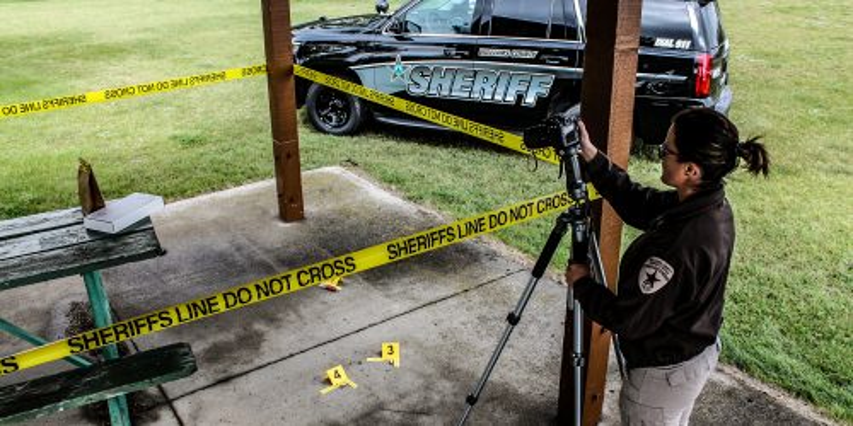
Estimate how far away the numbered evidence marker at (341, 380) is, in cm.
394.2
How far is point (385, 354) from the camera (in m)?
4.17
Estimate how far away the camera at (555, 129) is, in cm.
270.5
